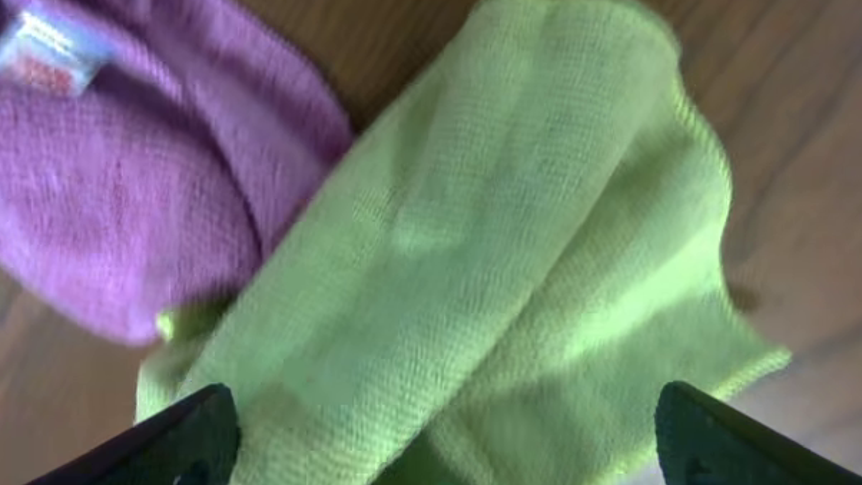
To drop the red-marked tag at (46,50) out of the shot soonest, which way should the camera pan, left or right?
right
Moving the red-marked tag at (46,50) the greatest distance sideways to touch a side border, which border, left or right, would it touch?
right
